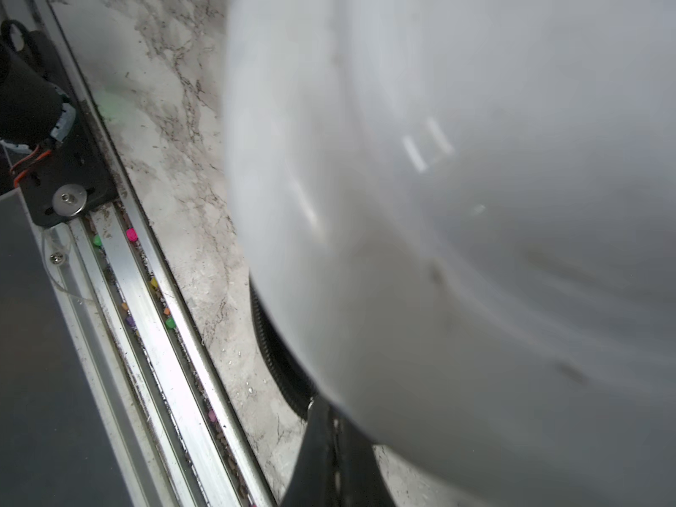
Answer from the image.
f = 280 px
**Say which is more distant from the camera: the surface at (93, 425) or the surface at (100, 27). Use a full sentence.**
Comparing how far the surface at (93, 425) and the surface at (100, 27) are from the camera, the farther is the surface at (100, 27).

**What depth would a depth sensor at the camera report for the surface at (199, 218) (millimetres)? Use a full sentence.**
Relative to the camera, the surface at (199, 218) sits at a depth of 270 mm.

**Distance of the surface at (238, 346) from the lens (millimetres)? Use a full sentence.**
The surface at (238, 346) has a depth from the camera of 249 mm.

